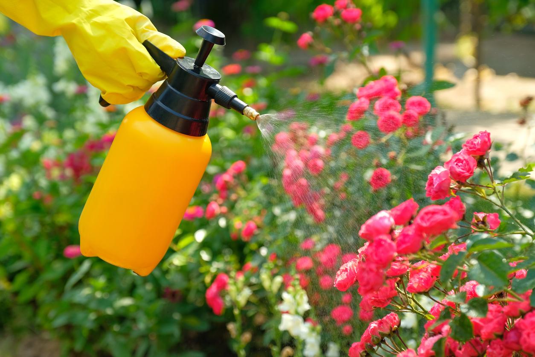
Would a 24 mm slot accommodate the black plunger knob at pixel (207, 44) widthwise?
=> nope
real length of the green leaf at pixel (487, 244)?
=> 44 mm
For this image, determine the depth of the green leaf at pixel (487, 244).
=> 718 mm
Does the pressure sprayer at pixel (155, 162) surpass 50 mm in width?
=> yep
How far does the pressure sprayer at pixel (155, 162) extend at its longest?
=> 290 mm
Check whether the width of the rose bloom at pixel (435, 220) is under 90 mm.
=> yep
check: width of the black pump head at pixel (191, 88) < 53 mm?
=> nope
